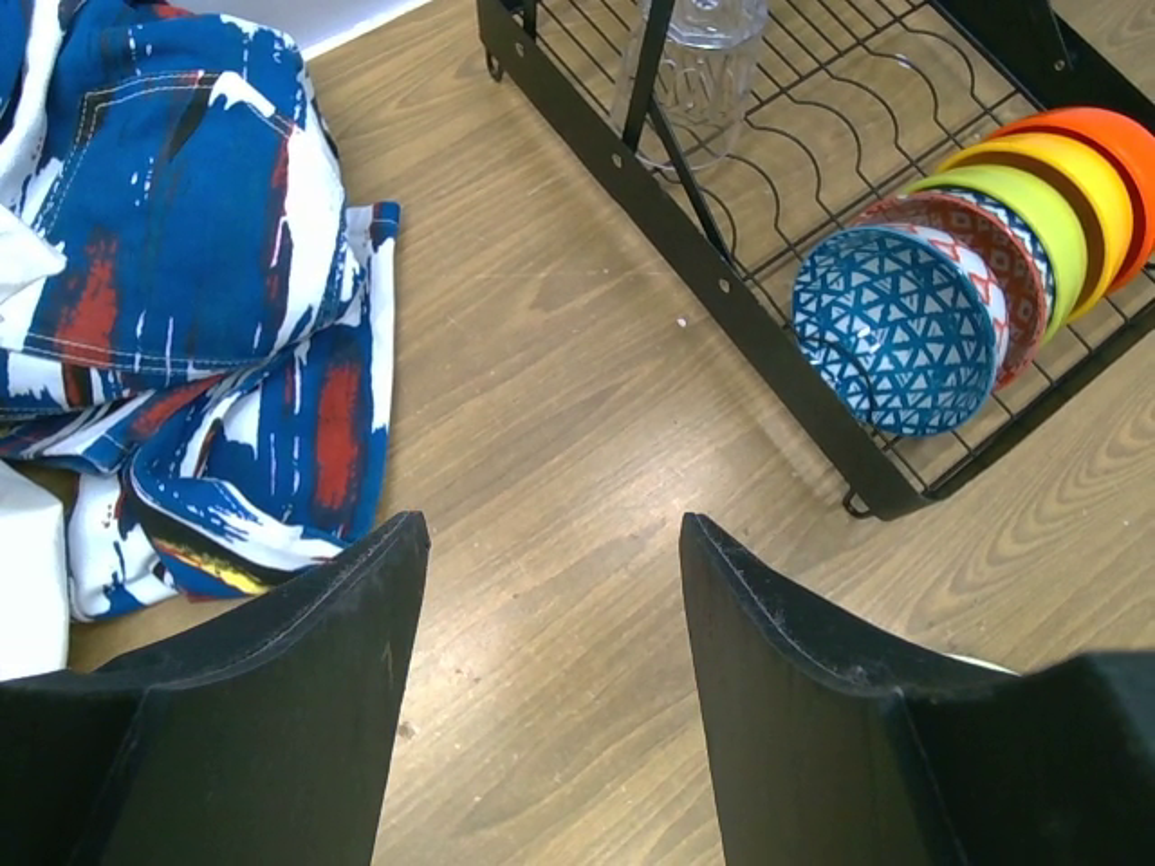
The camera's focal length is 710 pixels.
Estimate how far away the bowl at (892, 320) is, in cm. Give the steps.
Physical span ~ 11.6 cm
Opposite edges: (824, 238), (970, 417)
Apparent span = sqrt((970 - 824)**2 + (417 - 238)**2) = 231 px
Depth = focal length * physical span / apparent span = 710 * 11.6 / 231 = 35.7 cm
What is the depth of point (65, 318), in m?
0.336
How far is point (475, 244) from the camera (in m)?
0.442
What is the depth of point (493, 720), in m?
0.369
